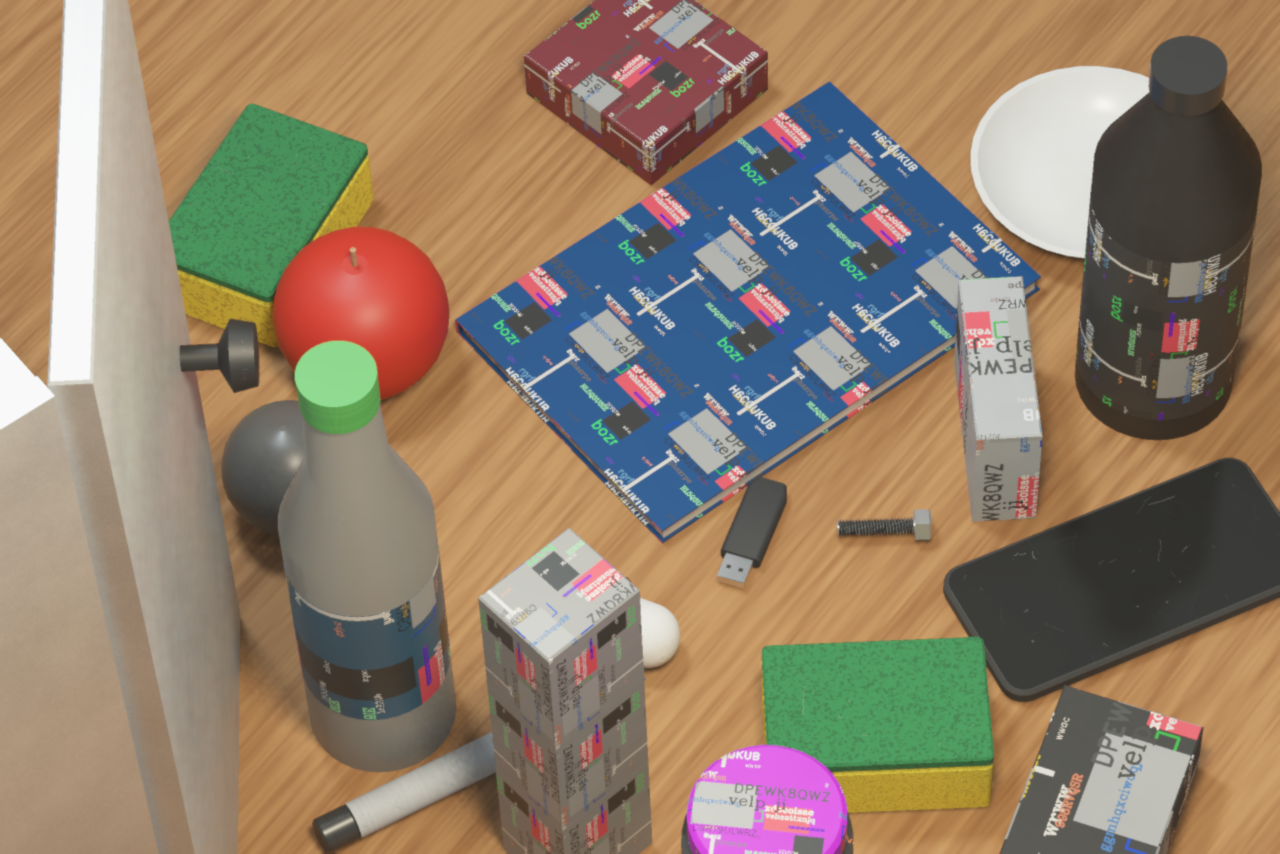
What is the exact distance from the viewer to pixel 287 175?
1919 millimetres

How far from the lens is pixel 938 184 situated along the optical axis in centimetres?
194.4

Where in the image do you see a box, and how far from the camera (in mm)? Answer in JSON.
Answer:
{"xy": [997, 399], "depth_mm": 1812}

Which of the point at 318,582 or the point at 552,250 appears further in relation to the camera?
the point at 552,250

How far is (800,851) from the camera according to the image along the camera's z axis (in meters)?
1.612

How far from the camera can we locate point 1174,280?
1.782m

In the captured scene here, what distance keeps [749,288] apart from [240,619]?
26.7 centimetres

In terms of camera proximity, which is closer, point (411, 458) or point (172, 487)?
point (172, 487)

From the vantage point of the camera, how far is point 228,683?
176.1 cm

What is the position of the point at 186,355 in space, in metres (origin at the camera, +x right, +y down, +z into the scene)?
(-0.167, -0.026, 1.633)

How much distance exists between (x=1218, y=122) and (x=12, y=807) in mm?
560

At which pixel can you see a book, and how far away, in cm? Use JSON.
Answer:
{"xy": [741, 309], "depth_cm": 190.7}

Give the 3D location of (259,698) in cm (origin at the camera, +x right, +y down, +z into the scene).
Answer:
(-15.5, 11.1, 181.0)

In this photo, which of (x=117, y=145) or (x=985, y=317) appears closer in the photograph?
(x=117, y=145)

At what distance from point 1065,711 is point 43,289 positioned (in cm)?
49.5

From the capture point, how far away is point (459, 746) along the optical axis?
1794 mm

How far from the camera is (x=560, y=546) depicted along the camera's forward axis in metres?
1.627

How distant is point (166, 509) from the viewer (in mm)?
1559

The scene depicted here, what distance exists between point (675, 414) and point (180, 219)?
0.757 ft
